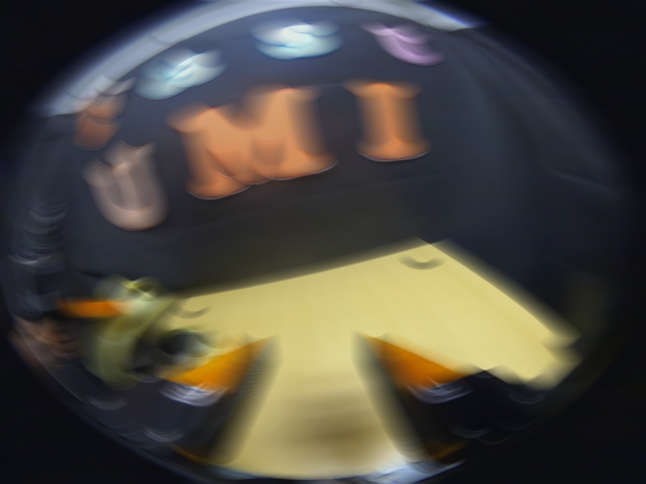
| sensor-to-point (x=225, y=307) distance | 0.670 metres. |
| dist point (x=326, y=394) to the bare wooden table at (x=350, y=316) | 0.258 metres. |
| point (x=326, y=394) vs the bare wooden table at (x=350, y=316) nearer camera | Point (x=326, y=394). |
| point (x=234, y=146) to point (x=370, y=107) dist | 0.433 metres. |
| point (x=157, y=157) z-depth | 0.498 metres. |
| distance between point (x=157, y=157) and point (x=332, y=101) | 0.596 metres. |
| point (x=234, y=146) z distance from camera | 0.534 metres. |
